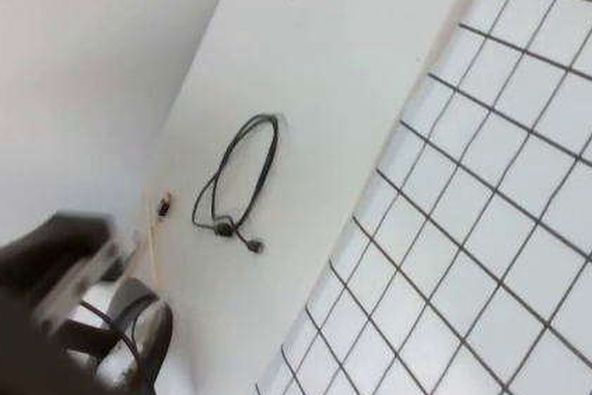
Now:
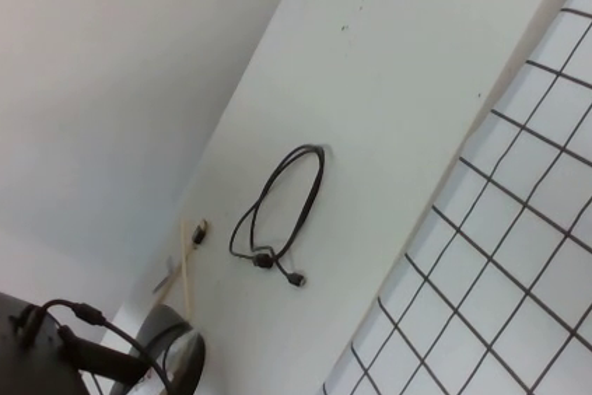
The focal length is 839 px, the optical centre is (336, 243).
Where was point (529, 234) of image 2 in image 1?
[462, 192]
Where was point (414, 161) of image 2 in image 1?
[360, 127]
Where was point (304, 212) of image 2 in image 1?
[260, 180]
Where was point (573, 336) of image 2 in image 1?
[500, 286]
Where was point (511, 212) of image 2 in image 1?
[446, 171]
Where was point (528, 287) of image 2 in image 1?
[461, 243]
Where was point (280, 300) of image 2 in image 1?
[240, 267]
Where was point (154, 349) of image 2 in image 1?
[123, 322]
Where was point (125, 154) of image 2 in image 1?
[88, 131]
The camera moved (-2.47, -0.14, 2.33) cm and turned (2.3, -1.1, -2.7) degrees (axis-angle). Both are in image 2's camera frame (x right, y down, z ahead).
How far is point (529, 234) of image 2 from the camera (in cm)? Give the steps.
Match in image 1: (462, 192)
Lens distortion: small
Without the rotation = (462, 192) rotated by (-2.3, 1.1, 2.7) degrees = (480, 232)
Shift in x = 480 - 529 = -49 px
Pixels from centre = 480 - 336 = 144 px
Depth = (focal length * move right - pixels from centre * move ahead) / shift = (839 * (-2.47) - 144 * 2.33) / (-49) = (-2072.33 - 335.52) / (-49) = -2407.85 / (-49) = 49.1 cm
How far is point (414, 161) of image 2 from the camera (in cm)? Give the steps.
Match in image 1: (360, 127)
Lens distortion: small
Without the rotation = (360, 127) rotated by (-2.3, 1.1, 2.7) degrees = (381, 163)
Shift in x = 381 - 414 = -33 px
Pixels from centre = 381 - 336 = 45 px
Depth = (focal length * move right - pixels from centre * move ahead) / shift = (839 * (-2.47) - 45 * 2.33) / (-33) = (-2072.33 - 104.85) / (-33) = -2177.18 / (-33) = 66.0 cm
